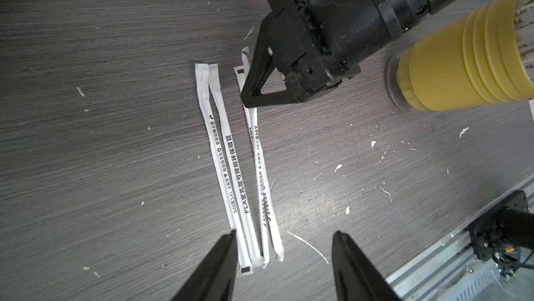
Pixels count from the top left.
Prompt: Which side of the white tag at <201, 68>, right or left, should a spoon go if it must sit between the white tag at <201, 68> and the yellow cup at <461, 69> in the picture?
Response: Right.

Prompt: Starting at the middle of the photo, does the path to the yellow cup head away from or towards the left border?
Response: Away from.

